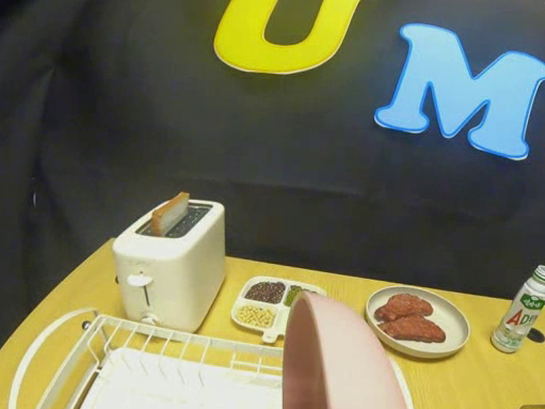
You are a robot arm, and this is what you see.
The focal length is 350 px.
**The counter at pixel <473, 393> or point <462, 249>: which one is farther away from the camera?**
Point <462, 249> is the farther one.

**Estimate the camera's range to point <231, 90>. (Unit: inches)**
Depth: 28.9 in.

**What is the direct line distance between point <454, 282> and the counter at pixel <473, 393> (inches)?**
roughly 16.0 in

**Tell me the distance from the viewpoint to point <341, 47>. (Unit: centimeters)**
Roughly 67.1 cm.

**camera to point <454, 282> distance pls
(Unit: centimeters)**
Maybe 74.9 cm.

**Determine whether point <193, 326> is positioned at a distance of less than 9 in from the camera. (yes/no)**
no

